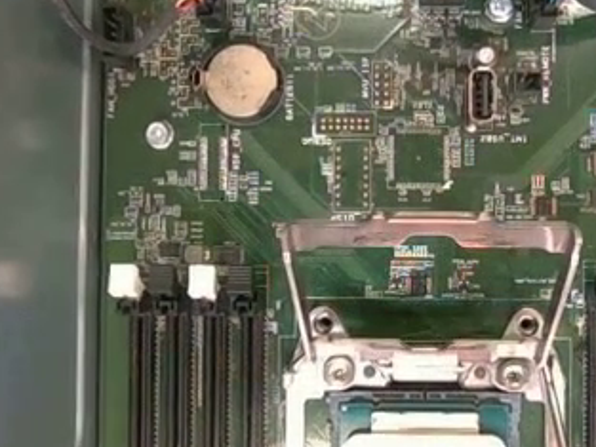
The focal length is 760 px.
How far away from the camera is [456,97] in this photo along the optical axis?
205mm

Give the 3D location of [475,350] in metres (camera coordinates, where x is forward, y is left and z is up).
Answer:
(0.196, -0.047, -0.034)

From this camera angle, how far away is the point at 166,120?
21.7cm

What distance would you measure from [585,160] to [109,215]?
0.13 meters

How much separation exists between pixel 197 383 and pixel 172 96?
0.08 meters

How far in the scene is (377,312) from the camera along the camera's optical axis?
0.679 ft

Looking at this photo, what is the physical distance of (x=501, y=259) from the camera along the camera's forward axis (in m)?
0.20

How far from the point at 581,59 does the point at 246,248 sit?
106 mm

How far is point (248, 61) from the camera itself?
0.21 m

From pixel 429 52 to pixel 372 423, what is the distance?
0.335ft

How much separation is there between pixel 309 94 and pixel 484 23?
0.05m

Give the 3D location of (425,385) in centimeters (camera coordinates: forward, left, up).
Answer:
(20.3, -3.5, -4.4)

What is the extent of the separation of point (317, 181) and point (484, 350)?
6.5cm

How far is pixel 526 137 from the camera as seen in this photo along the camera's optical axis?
20.2 centimetres

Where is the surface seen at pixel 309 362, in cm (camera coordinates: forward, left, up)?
(20.6, -0.3, -3.7)

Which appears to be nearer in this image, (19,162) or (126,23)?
(19,162)

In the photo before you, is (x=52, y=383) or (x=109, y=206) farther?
(x=109, y=206)

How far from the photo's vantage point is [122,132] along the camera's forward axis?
21.9 centimetres

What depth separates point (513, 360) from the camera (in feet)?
0.64

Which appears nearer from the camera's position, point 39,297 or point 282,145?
point 39,297

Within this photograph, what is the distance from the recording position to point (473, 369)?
0.650ft
